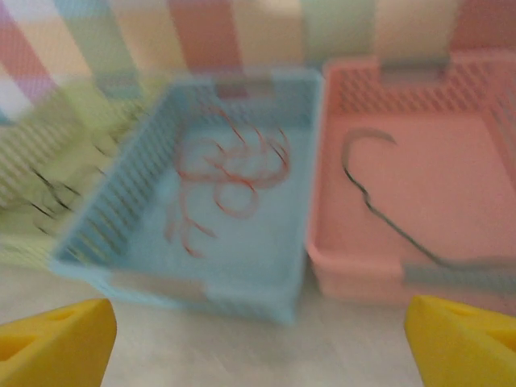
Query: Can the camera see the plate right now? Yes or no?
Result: No.
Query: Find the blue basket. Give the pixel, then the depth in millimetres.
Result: [266, 302], 210 mm
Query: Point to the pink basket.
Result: [355, 278]
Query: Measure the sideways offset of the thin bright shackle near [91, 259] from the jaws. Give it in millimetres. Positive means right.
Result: No thin bright shackle in this image.
